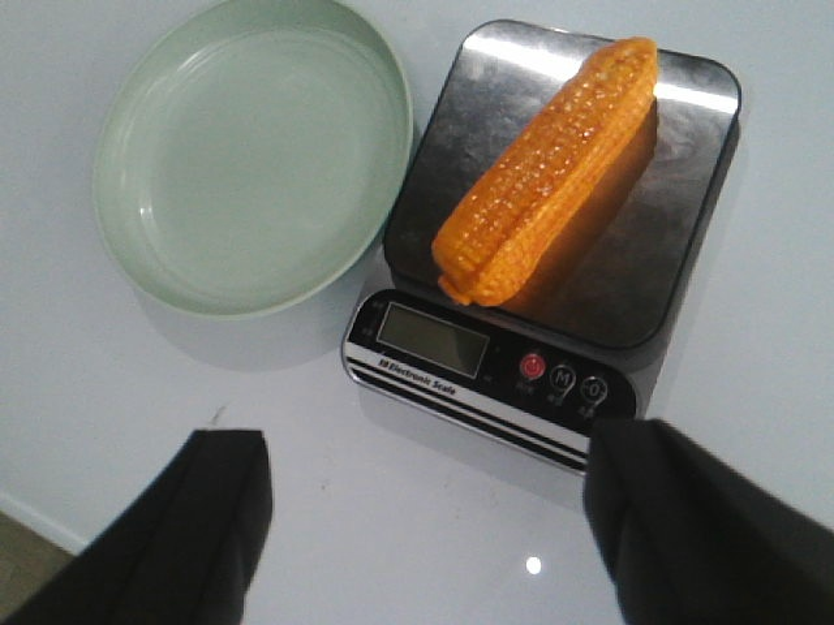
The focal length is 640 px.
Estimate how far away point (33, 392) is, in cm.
40.1
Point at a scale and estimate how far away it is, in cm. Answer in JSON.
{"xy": [525, 371], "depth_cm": 30.2}
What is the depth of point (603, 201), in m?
0.29
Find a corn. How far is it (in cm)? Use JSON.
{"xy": [497, 235], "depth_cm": 26.4}
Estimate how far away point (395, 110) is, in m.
0.36
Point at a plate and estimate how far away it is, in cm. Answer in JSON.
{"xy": [253, 155], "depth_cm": 38.7}
